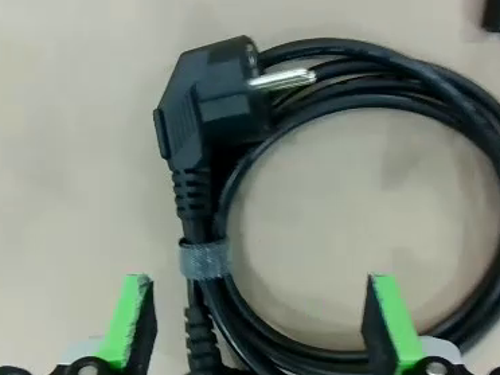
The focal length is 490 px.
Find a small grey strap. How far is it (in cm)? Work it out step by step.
Position in the image: (204, 262)
Edge pixels: (180, 263), (229, 258)
Size in the image = √((229 − 180)² + (263 − 258)²) = 49 px
Actual size ≈ 1.8 cm
Distance from the camera = focal length × actual size / size in the image = 490 × 1.8 / 49 = 18.0 cm
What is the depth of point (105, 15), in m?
0.184
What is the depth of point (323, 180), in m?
0.193
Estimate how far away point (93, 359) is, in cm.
10.1
